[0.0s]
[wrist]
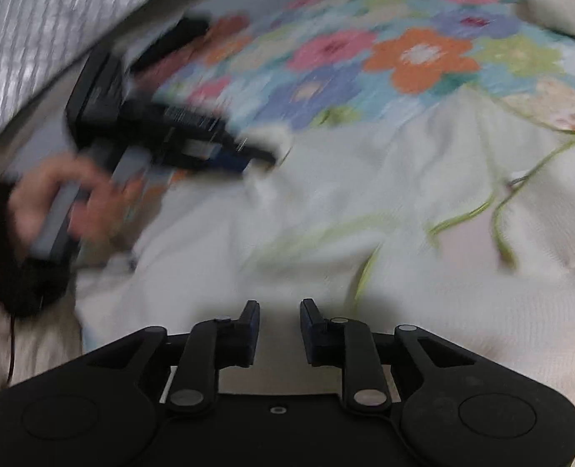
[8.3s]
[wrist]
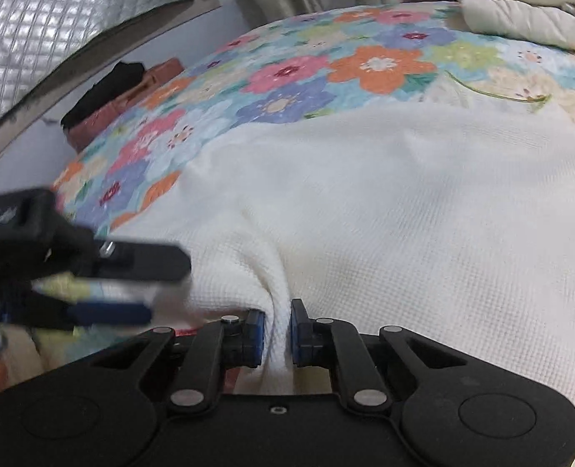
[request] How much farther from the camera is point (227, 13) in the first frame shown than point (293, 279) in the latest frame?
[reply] 96.3 cm
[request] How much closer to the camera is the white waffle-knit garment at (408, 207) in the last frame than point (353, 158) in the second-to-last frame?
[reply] 7.7 cm
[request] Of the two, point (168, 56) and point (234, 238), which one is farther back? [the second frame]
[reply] point (168, 56)
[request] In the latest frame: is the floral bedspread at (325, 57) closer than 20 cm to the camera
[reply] no
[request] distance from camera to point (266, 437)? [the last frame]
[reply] 4.6 cm
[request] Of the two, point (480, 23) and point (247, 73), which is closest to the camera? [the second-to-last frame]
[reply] point (480, 23)
